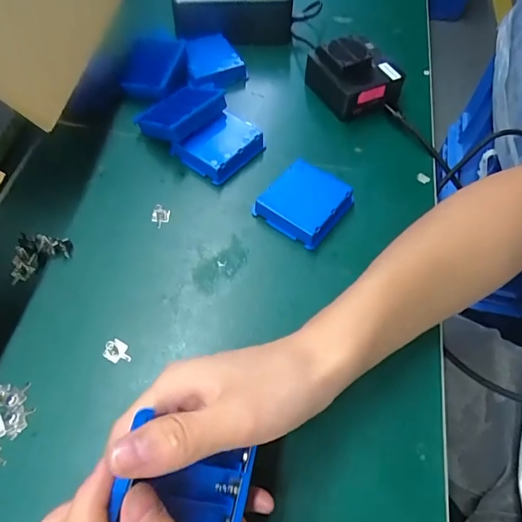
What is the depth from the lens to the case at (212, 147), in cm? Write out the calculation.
Opposite edges: (191, 169), (249, 122)
True size parallel to the image plane: about 7.0 cm
Size in pixels = sqrt((249 - 191)^2 + (169 - 122)^2) = 75 px
Focal length: about 430 px
Distance from the camera = focal length * true size / size in pixels = 430 * 7.0 / 75 = 40.1 cm
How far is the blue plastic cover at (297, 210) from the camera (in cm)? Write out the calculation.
Opposite edges: (273, 182), (338, 222)
True size parallel to the image plane: about 6.6 cm
Size in pixels = sqrt((338 - 273)^2 + (222 - 182)^2) = 76 px
Distance from the camera = focal length * true size / size in pixels = 430 * 6.6 / 76 = 37.3 cm
